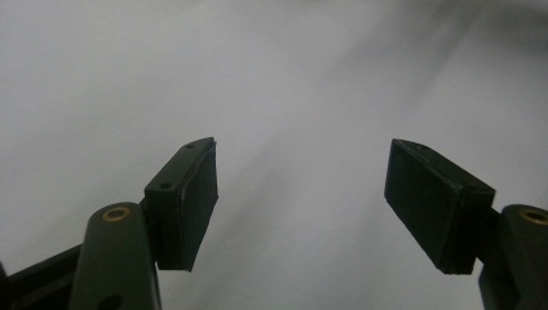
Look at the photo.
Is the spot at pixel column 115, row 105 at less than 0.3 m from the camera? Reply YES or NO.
YES

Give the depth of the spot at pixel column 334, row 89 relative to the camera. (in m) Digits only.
0.203

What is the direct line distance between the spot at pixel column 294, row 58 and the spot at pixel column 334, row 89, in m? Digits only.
0.038

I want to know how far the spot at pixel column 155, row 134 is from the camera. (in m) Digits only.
0.163

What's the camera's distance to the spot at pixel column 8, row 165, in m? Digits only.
0.140

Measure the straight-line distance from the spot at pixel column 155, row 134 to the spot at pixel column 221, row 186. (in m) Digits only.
0.049

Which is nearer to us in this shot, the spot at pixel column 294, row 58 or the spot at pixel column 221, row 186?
spot at pixel column 221, row 186

